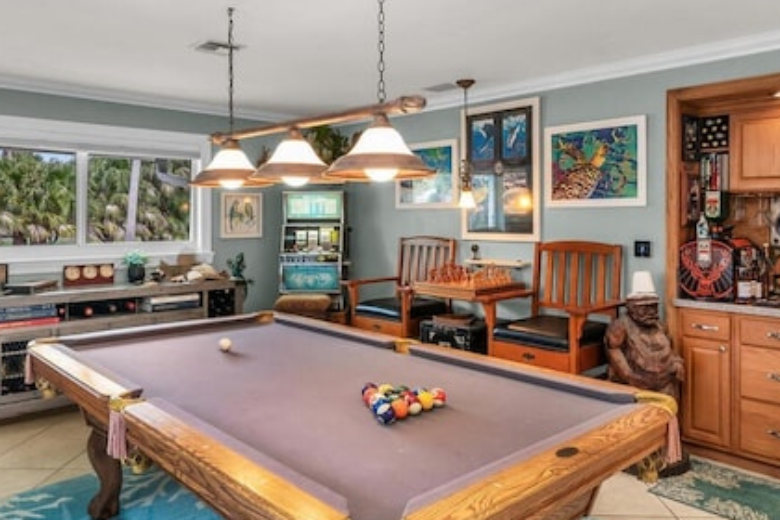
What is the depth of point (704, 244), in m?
3.852
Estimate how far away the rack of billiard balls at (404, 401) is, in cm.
211.0
